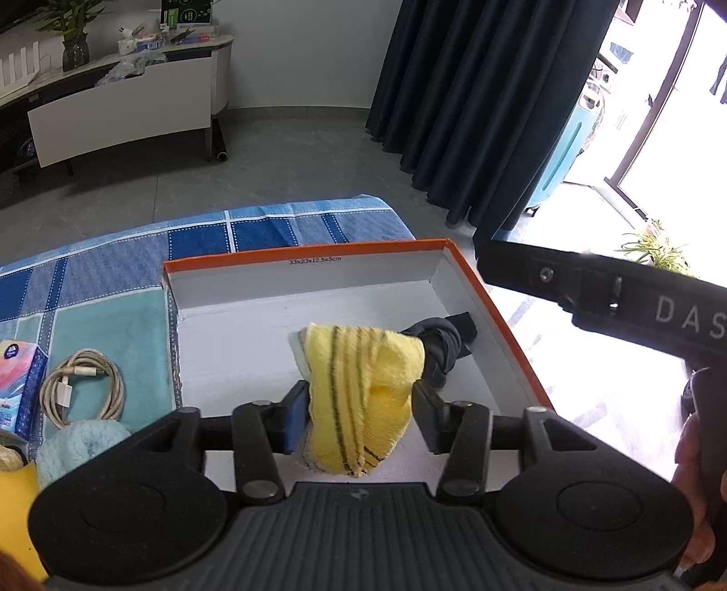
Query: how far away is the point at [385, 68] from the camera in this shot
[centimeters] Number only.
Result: 114.6
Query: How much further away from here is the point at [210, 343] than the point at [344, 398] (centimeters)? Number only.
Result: 9.7
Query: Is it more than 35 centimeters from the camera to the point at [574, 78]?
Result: Yes
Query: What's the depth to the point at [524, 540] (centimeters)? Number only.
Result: 4.3
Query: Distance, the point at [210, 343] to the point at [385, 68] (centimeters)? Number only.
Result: 139.7
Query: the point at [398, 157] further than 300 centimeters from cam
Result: No
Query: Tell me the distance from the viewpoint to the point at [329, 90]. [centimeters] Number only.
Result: 130.0
